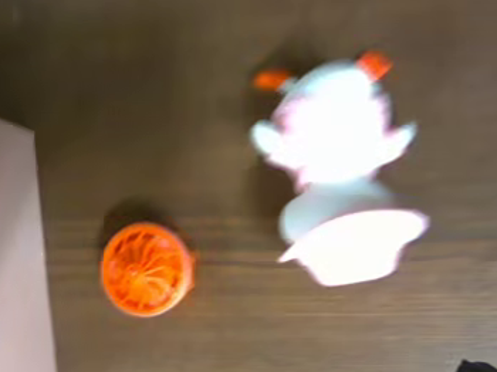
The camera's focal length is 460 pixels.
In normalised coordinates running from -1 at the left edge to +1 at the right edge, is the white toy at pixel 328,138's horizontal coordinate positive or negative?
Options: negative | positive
positive

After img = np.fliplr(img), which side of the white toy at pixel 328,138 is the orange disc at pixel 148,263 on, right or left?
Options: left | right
right

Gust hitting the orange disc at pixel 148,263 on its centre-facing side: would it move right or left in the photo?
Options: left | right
left

